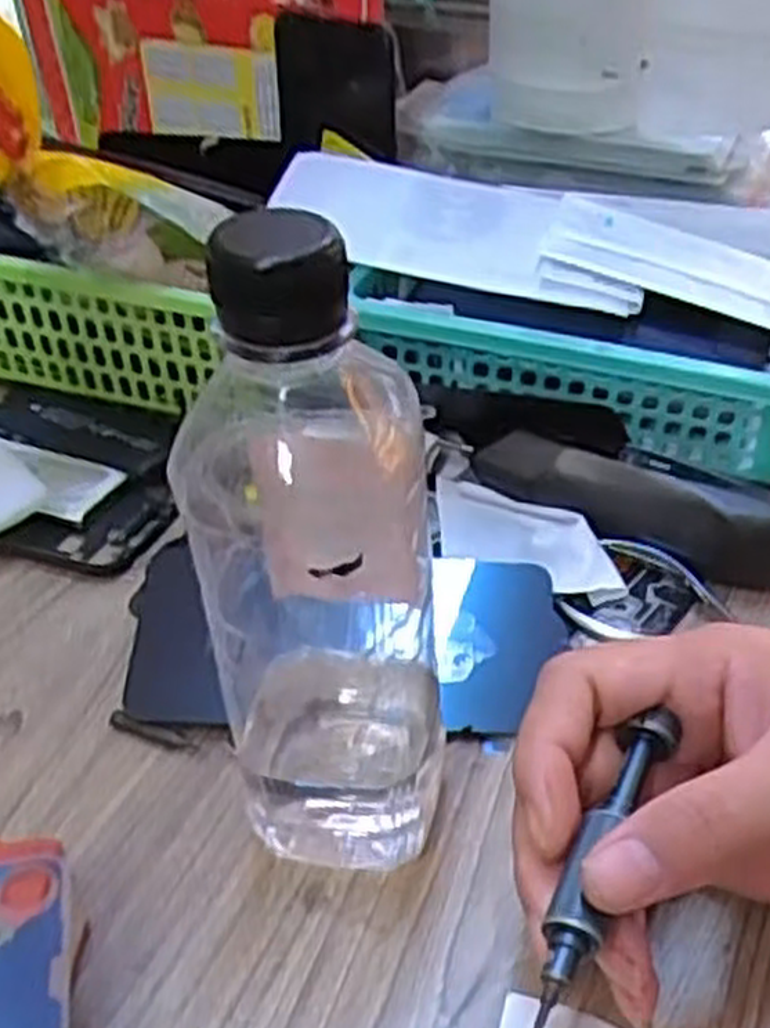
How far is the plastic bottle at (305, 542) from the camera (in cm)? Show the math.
Opposite edges: (280, 209), (322, 867)
Physical span: about 18.2 cm
Apparent span = sqrt((322 - 280)^2 + (867 - 209)^2) = 659 px
Focal length: about 1090 px
Distance = focal length * physical span / apparent span = 1090 * 18.2 / 659 = 30.1 cm
